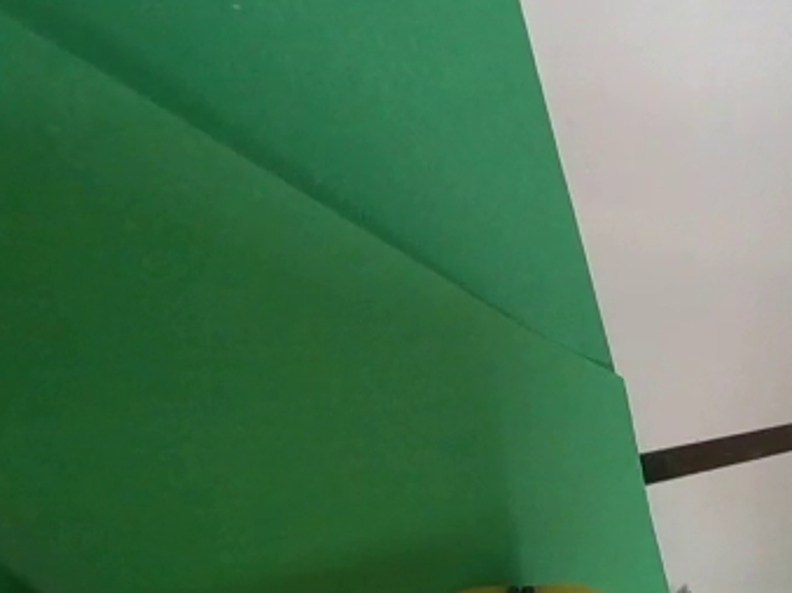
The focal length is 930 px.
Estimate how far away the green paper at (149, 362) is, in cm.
6.6
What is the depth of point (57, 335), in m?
0.063
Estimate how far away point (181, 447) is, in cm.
6.9
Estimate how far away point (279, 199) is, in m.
0.072
